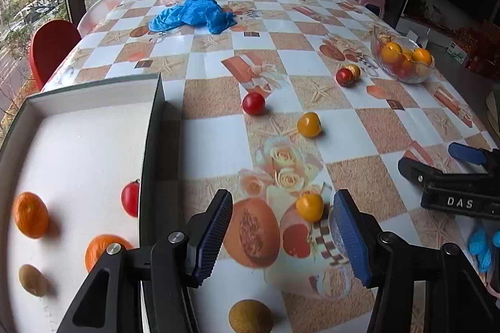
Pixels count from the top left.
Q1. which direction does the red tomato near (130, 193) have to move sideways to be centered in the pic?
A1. right

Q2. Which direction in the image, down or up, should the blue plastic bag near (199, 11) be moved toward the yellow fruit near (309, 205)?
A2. down

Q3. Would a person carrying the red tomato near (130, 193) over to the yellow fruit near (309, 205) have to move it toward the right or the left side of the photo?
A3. right

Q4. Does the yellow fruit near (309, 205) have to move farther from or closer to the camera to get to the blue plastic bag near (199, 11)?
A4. farther

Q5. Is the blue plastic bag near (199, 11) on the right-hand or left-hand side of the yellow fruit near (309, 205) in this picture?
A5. left

